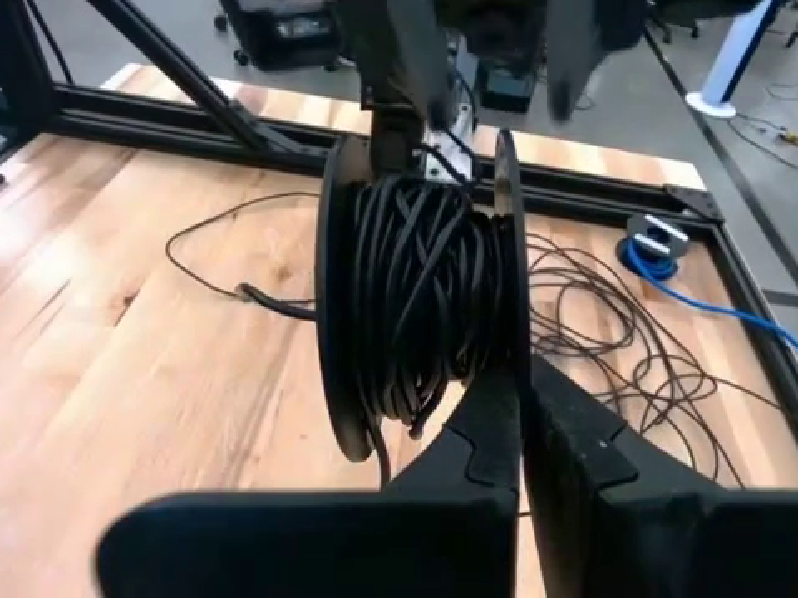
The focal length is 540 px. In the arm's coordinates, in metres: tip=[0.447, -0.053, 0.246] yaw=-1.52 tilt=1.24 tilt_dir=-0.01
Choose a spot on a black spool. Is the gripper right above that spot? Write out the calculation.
Black spool: at (346, 173)
Where the gripper would land: (517, 385)
Offset right in the image ≈ -0.041 m
Offset up in the image ≈ 0.032 m
Image right, in the arm's axes = (cos(yaw), sin(yaw)) = (cos(-1.52), sin(-1.52)) = (0.051, -0.999)
Image up, in the arm's axes = (-sin(yaw), cos(yaw)) = (0.999, 0.051)
Move = offset right × image right + offset up × image up = -0.041 × (0.051, -0.999) + 0.032 × (0.999, 0.051) = (0.030, 0.043) m
New position = tip + move = (0.447, -0.053) + (0.030, 0.043) = (0.477, -0.010) m
Distance to move = √(0.030² + 0.043²) = 0.052 m
Lined up (within 0.02 m)? 0.052 ≥ 0.02, so no
